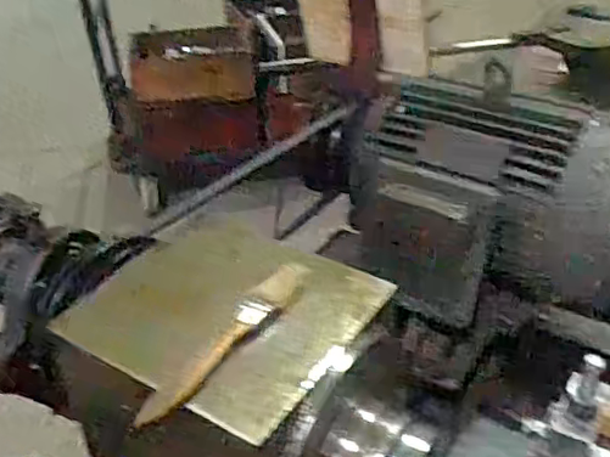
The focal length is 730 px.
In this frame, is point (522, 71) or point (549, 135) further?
point (522, 71)

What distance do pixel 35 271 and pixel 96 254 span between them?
5.2cm

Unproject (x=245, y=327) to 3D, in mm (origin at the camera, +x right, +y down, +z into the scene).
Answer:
(-37, 61, 444)

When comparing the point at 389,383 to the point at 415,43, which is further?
the point at 415,43

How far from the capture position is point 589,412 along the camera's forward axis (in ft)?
1.501

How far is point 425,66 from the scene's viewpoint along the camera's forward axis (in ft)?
3.249

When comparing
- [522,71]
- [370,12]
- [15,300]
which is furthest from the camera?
[522,71]

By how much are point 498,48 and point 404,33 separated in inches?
14.57

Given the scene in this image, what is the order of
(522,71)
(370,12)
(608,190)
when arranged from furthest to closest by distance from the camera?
(522,71), (370,12), (608,190)

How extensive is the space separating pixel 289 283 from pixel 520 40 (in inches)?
37.23

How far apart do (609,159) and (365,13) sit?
438mm

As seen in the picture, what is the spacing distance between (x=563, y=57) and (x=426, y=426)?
0.793 metres

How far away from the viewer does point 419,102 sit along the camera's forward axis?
2.418ft

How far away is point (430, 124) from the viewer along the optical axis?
2.391 feet

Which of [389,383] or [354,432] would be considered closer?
[354,432]

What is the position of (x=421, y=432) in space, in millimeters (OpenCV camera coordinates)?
(117, 205, 730)

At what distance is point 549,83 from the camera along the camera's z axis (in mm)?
1277

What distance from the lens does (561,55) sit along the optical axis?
4.146ft

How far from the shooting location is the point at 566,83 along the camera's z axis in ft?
4.171

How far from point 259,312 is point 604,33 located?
3.815ft

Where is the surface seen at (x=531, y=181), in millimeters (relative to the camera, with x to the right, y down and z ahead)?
(203, -42, 654)

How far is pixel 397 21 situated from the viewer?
94.5 cm

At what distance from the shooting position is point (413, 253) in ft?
2.424
